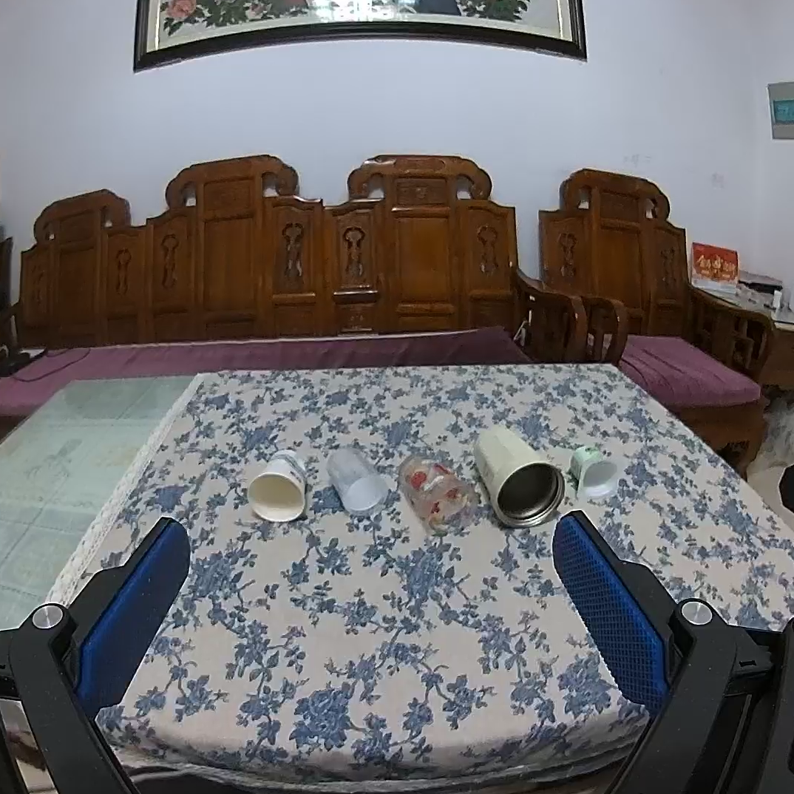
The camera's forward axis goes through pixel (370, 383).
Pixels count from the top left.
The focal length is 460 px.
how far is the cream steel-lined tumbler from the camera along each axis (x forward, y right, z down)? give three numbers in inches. (21.0, 7.1, 4.6)
